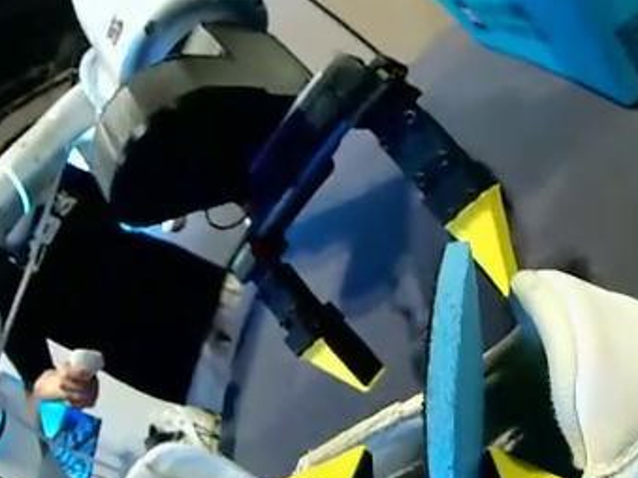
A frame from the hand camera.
Estimate the distance from the camera to the point at x=349, y=371.
Around 0.191 metres.
Okay, the point at x=573, y=44 versus the point at x=558, y=140: which one's closer to the camera?
I'd say the point at x=573, y=44.
depth of the point at x=593, y=157
About 0.221 metres from the camera.
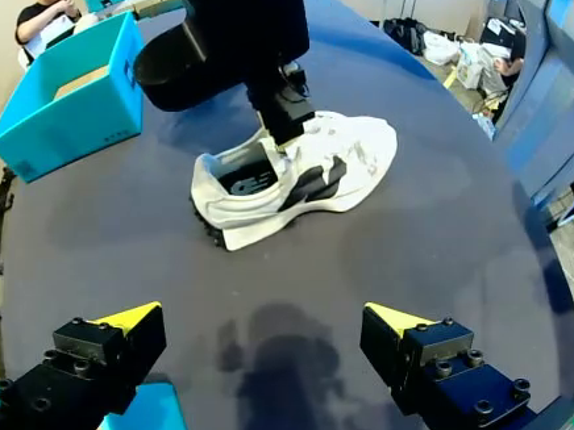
Estimate the distance from the camera to the point at x=125, y=333.
Around 0.074 metres.
Okay, the point at x=381, y=335 versus the point at x=336, y=384: which one's closer to the camera?
I'd say the point at x=381, y=335.
depth of the point at x=452, y=65
About 1.874 metres from the camera.
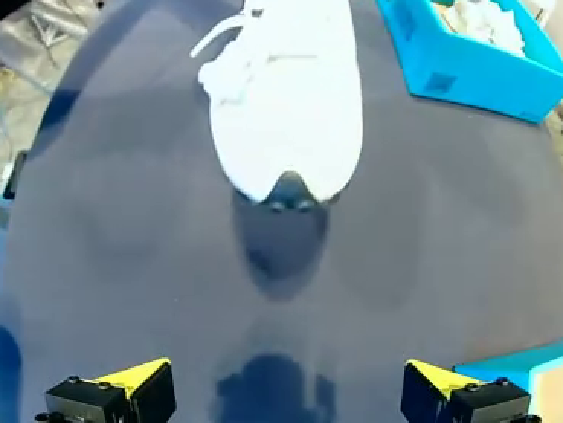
Estimate the distance from the camera to the point at x=135, y=107.
Around 0.452 metres.
Okay, the point at x=302, y=148 versus the point at x=87, y=115: which one's closer to the camera?
I'd say the point at x=302, y=148.
depth of the point at x=287, y=287
About 0.353 metres from the camera.
